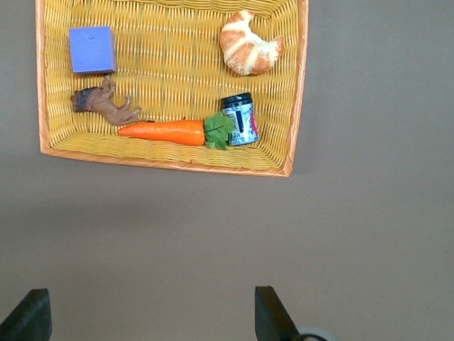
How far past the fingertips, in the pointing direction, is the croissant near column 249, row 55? Close to 38 cm.
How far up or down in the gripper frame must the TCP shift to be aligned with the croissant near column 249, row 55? Move 18 cm up.
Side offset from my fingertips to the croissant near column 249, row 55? Approximately 12 cm to the right.
